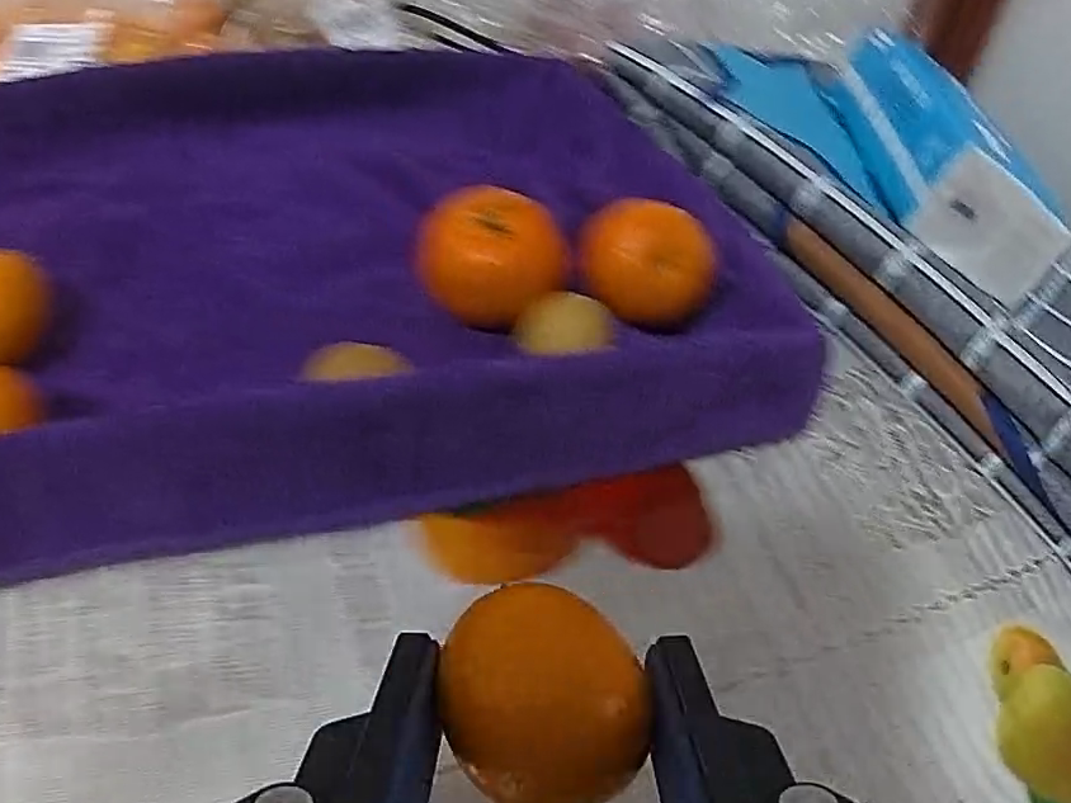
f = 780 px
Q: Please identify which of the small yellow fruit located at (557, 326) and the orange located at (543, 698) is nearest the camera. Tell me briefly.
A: the orange
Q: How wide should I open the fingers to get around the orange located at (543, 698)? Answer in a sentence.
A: My estimate is 3.0 cm.
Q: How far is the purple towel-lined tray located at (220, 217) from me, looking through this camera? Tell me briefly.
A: About 24.9 cm from the camera.
